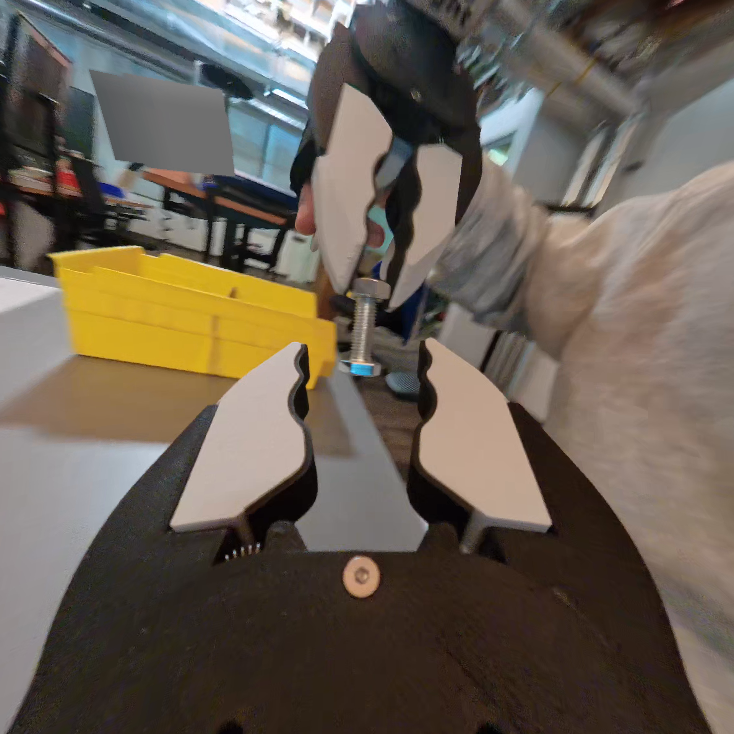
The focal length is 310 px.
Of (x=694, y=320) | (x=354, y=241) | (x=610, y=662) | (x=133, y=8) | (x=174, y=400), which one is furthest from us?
(x=133, y=8)

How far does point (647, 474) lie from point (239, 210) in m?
1.694

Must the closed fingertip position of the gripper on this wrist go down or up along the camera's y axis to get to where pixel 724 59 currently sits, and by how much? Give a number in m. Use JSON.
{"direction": "up", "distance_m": 1.975}

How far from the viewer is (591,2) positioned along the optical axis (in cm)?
197.7

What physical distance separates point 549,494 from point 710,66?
11.849 feet

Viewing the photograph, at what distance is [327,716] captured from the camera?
1.47 inches

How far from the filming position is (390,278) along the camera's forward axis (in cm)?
14.2

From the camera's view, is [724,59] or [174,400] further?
[724,59]

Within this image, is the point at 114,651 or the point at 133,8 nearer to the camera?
the point at 114,651

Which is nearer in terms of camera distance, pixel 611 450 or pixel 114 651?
pixel 114 651

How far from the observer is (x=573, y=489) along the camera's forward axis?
0.222 ft

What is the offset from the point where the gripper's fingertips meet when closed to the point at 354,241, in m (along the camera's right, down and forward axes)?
(-0.004, -0.042, -0.017)

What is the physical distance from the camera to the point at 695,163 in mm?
2032

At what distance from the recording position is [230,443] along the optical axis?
0.079 m

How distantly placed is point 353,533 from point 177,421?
0.190 m

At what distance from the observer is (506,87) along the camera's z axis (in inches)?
109.59

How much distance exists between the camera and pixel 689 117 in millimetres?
2108

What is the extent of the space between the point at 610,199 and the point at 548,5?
1391mm

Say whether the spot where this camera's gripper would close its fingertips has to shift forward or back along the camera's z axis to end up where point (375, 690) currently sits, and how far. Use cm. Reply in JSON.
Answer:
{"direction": "back", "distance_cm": 10.5}

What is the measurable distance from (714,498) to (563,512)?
18.8cm

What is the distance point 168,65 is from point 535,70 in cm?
547.0

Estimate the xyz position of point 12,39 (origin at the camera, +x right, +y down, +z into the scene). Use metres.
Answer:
(-0.916, -0.848, 0.796)

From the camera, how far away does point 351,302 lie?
2.392 meters

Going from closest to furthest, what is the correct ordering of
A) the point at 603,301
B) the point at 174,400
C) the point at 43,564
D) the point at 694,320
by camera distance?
the point at 43,564 < the point at 694,320 < the point at 603,301 < the point at 174,400

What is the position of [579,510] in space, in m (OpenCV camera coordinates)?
(0.044, 0.030, 0.064)

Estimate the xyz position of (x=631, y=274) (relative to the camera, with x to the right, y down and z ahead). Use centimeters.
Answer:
(21.4, -7.5, 24.9)

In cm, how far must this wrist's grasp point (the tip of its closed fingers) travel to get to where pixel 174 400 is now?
26.2
